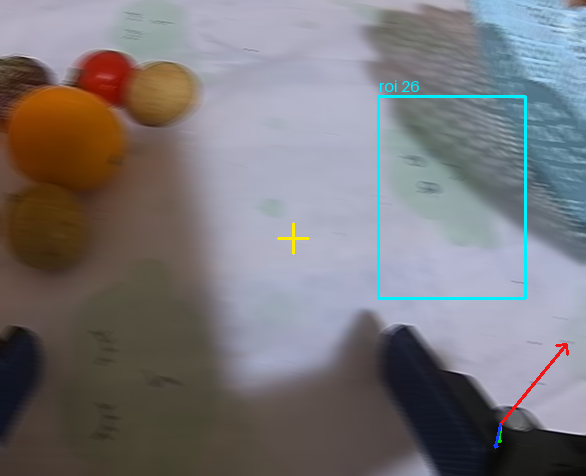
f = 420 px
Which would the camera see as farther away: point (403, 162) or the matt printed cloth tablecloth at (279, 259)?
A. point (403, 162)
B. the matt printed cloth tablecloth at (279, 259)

A

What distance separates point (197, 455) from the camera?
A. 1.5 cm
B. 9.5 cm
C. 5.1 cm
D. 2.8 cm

B

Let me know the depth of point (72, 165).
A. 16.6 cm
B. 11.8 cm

B

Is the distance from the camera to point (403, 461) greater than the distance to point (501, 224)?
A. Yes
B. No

B

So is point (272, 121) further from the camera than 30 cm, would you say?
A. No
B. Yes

A

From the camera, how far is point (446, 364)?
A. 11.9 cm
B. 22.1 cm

A

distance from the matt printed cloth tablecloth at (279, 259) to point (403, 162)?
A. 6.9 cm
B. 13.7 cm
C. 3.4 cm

A

